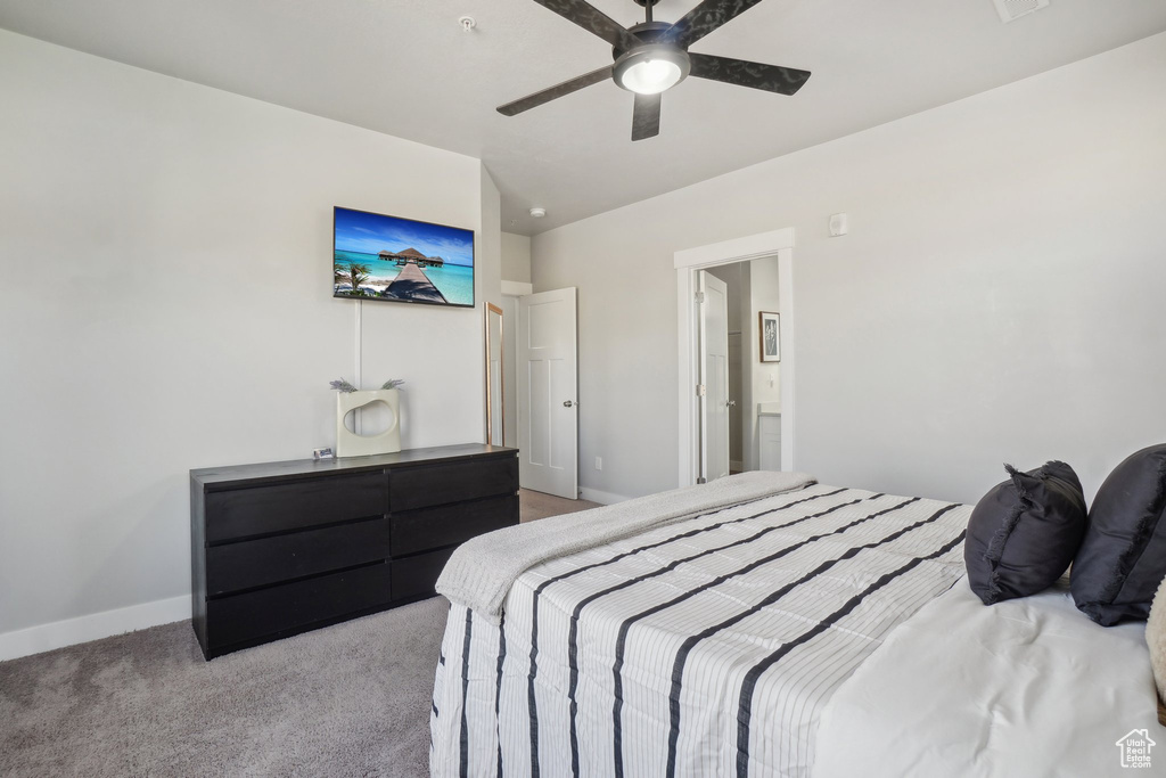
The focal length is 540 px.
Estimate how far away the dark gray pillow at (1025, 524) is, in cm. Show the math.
Edge pixels: (1009, 464), (1009, 600)
True size: about 28.2 cm
Apparent size = 600 - 464 = 136 px
Depth = focal length * true size / apparent size = 540 * 28.2 / 136 = 112.0 cm
